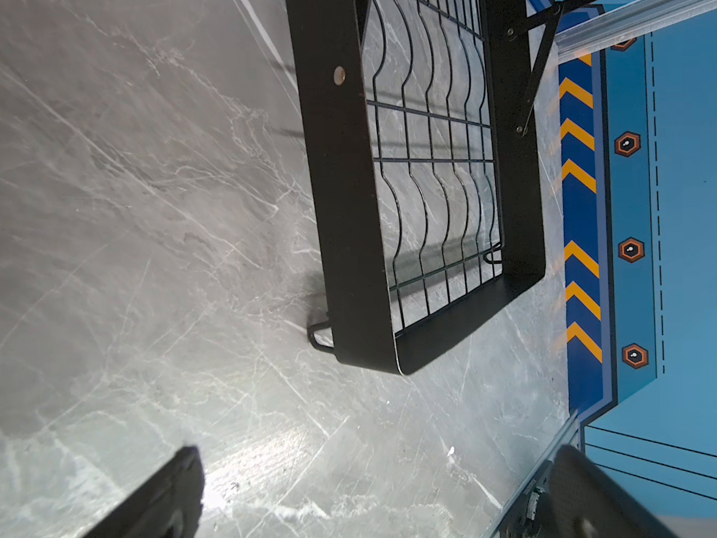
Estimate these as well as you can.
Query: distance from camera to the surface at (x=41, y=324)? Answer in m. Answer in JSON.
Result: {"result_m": 0.15}
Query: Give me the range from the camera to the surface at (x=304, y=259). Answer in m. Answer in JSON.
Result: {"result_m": 0.24}
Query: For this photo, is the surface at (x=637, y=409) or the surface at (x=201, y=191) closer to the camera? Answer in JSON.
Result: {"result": "surface at (x=201, y=191)"}
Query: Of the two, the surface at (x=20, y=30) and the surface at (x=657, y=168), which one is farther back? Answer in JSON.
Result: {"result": "surface at (x=657, y=168)"}
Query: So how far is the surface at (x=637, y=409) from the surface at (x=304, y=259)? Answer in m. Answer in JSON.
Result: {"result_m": 0.78}
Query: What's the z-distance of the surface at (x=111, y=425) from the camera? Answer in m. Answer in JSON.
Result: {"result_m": 0.17}
